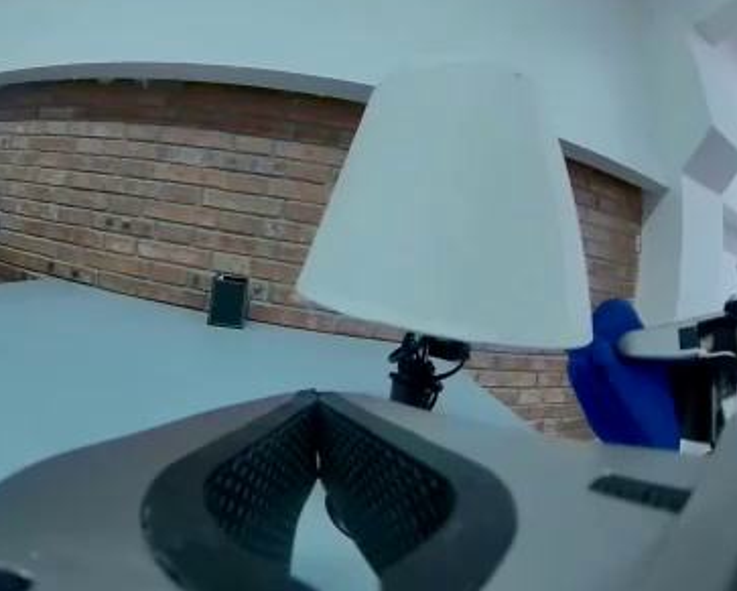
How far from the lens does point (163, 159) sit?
720 mm

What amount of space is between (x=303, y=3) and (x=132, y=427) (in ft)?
3.422

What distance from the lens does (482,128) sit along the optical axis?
160 mm

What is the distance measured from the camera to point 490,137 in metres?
0.160

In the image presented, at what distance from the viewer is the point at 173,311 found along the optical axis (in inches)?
29.26

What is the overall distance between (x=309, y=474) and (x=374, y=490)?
0.104 feet

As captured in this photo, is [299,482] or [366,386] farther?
[366,386]

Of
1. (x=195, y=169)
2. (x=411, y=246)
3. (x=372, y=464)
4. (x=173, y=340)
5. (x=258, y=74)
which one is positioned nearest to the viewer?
(x=372, y=464)

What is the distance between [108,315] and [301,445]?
752mm

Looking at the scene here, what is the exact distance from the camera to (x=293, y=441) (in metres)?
0.093

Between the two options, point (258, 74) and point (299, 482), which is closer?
point (299, 482)

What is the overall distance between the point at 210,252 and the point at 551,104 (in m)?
1.145

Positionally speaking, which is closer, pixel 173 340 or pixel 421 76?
pixel 421 76

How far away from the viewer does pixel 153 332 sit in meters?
0.575

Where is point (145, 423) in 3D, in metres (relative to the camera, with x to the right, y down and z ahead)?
(-0.262, 0.169, 0.309)

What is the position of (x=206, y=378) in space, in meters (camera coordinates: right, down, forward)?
(-0.263, 0.147, 0.466)

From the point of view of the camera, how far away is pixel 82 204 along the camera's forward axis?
681mm

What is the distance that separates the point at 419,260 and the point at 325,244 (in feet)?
0.221

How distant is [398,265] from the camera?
15.8 cm

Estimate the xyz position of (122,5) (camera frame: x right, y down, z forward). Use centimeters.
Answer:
(-73.1, -87.5, 48.4)

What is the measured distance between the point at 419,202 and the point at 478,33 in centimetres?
97.8

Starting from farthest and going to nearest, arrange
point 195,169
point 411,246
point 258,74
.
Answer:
point 195,169 > point 258,74 > point 411,246

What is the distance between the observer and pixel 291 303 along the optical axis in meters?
0.858
